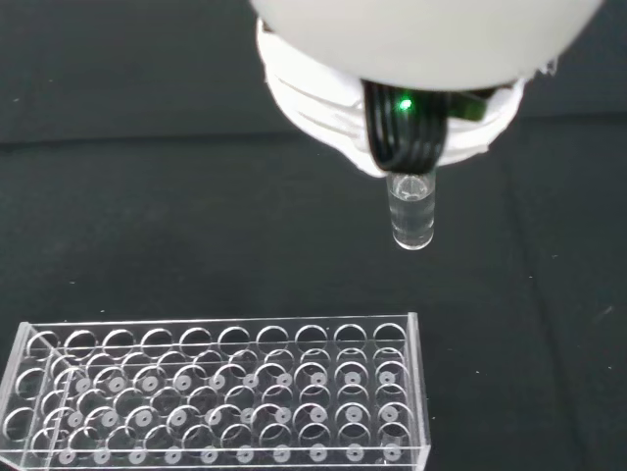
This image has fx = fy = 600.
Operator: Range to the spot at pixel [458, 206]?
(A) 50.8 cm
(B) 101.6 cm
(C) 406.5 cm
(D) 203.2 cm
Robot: (A)
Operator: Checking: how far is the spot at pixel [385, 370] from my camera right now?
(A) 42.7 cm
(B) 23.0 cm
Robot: (A)
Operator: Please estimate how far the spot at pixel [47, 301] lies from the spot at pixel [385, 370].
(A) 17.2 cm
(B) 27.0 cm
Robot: (B)
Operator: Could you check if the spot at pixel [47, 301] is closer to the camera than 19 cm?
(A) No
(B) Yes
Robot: (A)
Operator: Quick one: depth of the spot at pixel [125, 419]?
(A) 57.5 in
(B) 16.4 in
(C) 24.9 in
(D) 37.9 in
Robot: (B)
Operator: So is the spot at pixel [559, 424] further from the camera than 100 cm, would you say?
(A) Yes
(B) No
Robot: (B)
